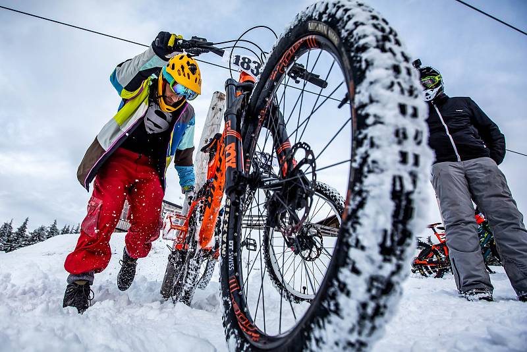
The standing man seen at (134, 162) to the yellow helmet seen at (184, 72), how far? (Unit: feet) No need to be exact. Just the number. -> 2
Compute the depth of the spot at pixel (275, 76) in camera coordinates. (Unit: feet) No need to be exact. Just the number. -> 4
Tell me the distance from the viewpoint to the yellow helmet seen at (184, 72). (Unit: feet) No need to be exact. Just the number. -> 5
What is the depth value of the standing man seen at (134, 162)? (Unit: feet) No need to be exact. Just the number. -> 6
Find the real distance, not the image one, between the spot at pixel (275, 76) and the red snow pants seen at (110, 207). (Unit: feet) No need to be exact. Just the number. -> 3
